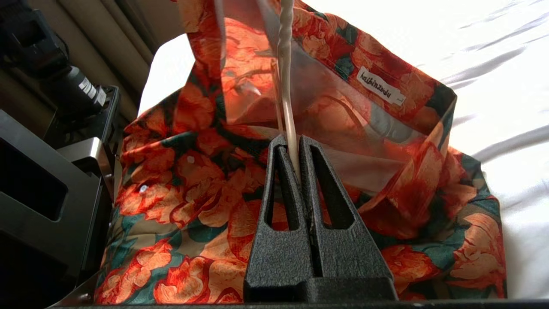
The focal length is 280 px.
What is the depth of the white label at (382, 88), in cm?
28.0
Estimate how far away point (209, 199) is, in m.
0.364
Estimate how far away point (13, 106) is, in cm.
134.4
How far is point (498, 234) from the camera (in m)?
0.231
